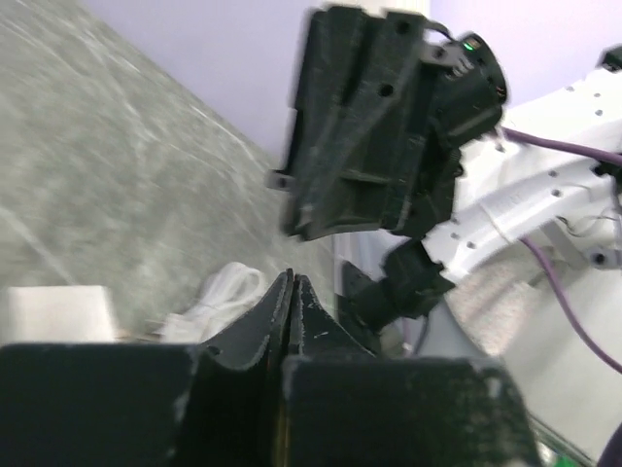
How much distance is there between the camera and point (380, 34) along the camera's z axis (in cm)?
17.1

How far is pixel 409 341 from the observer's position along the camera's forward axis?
0.61 meters

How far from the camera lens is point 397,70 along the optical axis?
16.6cm

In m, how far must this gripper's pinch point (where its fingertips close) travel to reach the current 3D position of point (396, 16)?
0.13

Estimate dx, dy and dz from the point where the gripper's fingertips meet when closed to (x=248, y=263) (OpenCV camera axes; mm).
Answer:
(-68, 15, 309)

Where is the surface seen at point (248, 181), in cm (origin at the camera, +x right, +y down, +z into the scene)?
(-9.3, -8.2, 57.6)

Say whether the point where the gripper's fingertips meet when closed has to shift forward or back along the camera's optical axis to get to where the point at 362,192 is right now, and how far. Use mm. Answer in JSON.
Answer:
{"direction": "forward", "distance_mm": 37}

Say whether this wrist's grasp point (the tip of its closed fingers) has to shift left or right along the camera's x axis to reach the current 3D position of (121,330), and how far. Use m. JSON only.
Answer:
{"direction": "left", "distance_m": 0.143}

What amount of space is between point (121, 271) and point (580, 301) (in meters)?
0.89

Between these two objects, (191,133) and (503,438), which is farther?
(191,133)

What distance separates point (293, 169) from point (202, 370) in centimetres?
18.3

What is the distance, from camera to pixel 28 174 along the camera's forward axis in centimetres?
32.3

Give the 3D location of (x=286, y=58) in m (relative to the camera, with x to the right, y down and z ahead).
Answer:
(-0.038, -0.285, 0.611)

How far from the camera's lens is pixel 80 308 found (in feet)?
0.83

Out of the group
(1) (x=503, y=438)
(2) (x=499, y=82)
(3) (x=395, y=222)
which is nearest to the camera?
(1) (x=503, y=438)

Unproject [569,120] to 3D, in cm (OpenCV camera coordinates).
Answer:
(22.1, -9.9, 32.0)

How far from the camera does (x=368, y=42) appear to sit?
0.578ft

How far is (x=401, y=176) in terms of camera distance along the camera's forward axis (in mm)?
189

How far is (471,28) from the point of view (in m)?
0.58

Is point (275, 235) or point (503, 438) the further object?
point (275, 235)

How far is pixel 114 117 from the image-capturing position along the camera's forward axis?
0.45 m

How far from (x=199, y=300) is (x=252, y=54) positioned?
0.42 meters

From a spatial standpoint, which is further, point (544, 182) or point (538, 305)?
point (538, 305)

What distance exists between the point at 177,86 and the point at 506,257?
0.73 metres

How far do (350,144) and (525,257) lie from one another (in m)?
0.80

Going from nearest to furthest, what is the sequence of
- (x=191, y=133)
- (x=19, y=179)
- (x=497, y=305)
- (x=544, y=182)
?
(x=19, y=179), (x=544, y=182), (x=191, y=133), (x=497, y=305)

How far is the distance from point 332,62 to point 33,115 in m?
0.34
